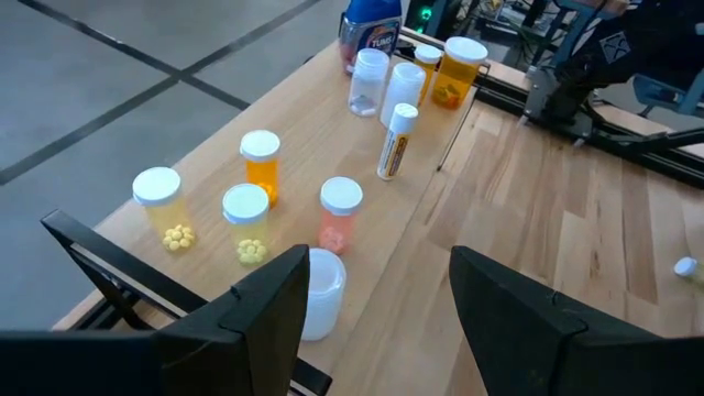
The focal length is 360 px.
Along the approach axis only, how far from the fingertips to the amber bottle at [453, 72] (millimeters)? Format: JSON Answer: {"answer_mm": 312}
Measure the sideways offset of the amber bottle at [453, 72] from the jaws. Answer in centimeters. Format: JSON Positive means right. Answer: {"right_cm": 9.6}
